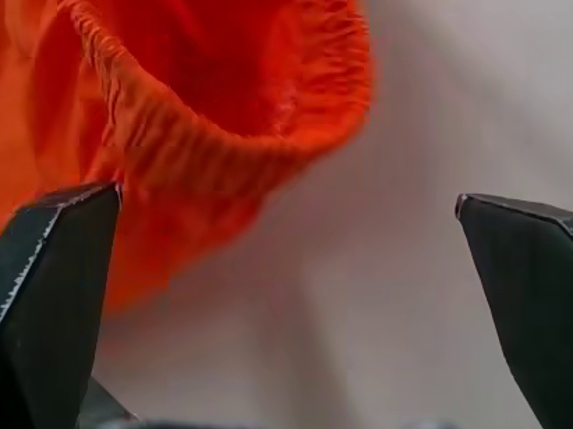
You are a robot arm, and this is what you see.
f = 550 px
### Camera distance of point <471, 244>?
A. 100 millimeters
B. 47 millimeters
A.

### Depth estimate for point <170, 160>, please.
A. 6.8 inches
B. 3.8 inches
B.

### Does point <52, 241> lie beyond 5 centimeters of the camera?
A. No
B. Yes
B.

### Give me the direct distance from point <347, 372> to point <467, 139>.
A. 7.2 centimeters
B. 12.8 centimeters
A.

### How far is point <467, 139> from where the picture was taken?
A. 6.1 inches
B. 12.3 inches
A.

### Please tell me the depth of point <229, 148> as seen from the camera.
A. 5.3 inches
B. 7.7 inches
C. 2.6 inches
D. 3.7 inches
D.

